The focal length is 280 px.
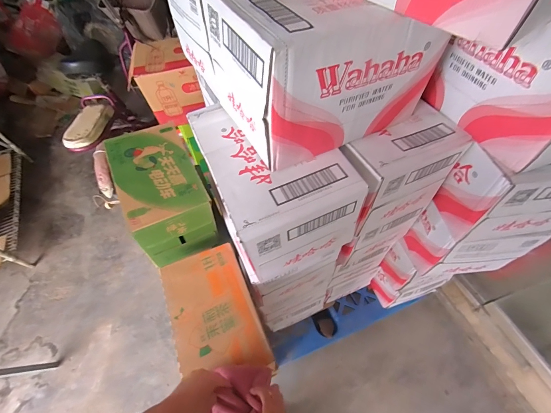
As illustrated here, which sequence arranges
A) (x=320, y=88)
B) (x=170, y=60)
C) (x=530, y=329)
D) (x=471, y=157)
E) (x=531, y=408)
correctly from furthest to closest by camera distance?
(x=530, y=329), (x=531, y=408), (x=170, y=60), (x=471, y=157), (x=320, y=88)

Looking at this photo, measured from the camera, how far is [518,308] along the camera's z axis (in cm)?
130.3

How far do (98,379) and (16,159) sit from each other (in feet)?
4.301

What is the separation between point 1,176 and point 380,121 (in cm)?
197.4

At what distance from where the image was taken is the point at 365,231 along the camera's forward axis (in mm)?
716

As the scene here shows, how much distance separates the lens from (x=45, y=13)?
1961 millimetres

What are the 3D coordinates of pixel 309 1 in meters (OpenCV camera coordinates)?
(0.052, -0.314, 0.424)

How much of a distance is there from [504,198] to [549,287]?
1.149 meters

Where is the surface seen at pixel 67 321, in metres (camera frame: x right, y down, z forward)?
(-0.977, 0.539, 1.305)

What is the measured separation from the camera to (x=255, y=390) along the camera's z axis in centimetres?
48.9

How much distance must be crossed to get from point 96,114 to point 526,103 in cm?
151.0

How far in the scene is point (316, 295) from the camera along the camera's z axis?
3.314 ft

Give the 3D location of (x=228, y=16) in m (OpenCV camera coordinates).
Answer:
(-0.071, -0.290, 0.422)

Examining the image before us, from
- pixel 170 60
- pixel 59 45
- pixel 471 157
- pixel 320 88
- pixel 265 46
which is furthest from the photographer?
pixel 59 45

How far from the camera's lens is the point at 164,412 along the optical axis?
1.303ft

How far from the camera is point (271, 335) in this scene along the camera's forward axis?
3.915 ft

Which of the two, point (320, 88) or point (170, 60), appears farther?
point (170, 60)

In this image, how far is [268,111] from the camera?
1.414 feet

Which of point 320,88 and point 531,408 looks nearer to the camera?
point 320,88

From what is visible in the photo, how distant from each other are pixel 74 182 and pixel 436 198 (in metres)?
1.923

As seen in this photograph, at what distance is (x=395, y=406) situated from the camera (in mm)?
1100

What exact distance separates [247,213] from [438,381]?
1.175 m

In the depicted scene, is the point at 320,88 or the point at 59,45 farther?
the point at 59,45
